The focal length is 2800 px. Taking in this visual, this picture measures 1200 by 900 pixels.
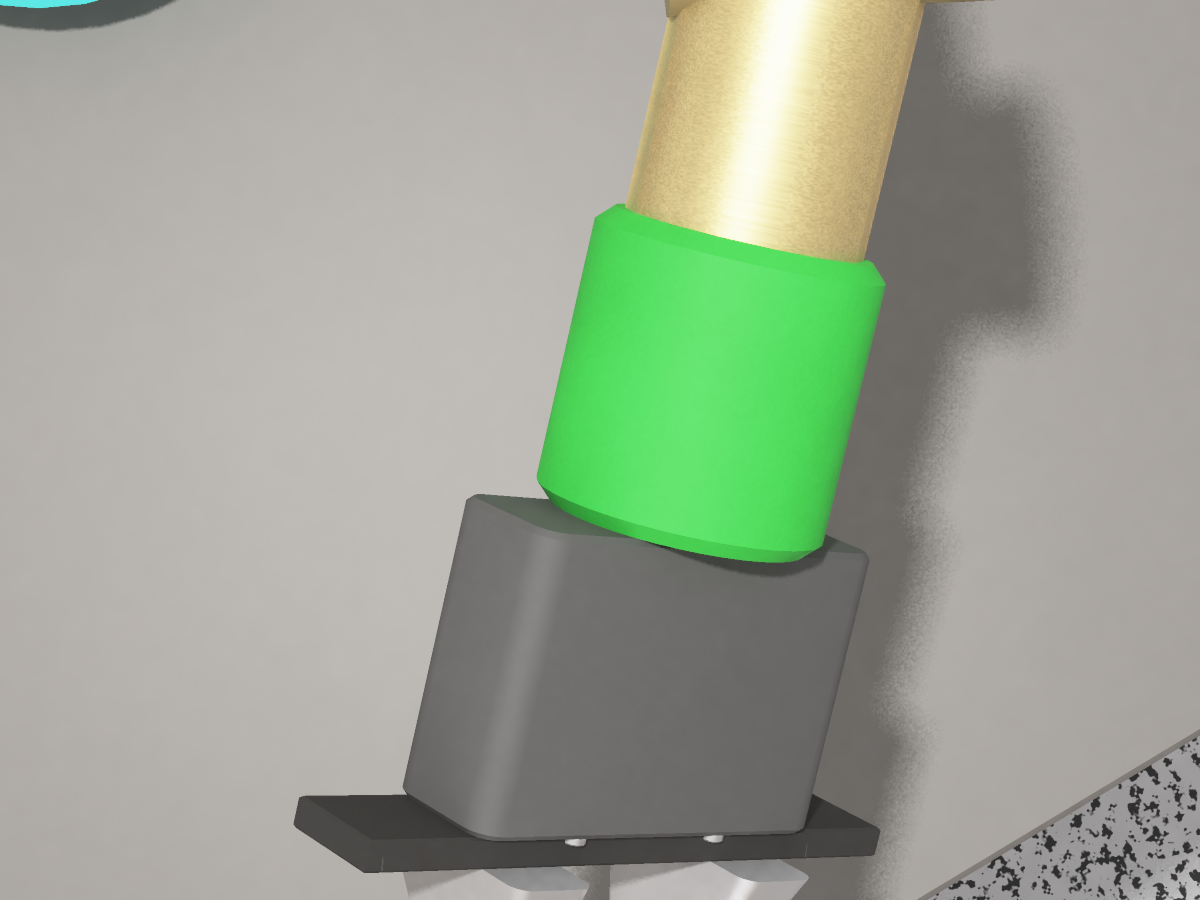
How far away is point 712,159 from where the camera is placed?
48.4 cm

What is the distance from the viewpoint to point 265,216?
873 mm

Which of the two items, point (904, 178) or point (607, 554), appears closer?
point (607, 554)

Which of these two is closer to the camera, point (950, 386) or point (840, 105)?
point (840, 105)

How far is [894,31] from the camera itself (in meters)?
0.49

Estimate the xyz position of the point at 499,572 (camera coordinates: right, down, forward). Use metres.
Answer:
(-0.017, 0.021, 0.486)

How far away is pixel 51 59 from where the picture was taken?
34.51 inches

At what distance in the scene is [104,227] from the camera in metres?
0.87

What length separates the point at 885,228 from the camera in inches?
34.36

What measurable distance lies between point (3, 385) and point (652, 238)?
1.412 ft

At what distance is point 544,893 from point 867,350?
112 millimetres

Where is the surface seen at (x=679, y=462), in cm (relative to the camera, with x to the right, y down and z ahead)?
(1.4, 0.2, 48.5)

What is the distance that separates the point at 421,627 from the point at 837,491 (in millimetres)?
135

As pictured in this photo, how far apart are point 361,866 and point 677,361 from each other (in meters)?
0.10

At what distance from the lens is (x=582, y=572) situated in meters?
0.48

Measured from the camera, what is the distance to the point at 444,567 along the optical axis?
2.836 feet

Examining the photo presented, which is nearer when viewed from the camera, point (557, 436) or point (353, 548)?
point (557, 436)

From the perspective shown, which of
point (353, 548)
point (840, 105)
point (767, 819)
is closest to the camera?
point (840, 105)

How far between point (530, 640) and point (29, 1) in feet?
1.41

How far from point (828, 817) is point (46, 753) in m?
0.38

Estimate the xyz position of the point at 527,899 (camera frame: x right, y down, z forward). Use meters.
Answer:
(-0.013, 0.078, 0.486)

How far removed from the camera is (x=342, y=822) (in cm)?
48.0

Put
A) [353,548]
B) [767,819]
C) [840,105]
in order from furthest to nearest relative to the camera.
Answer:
1. [353,548]
2. [767,819]
3. [840,105]
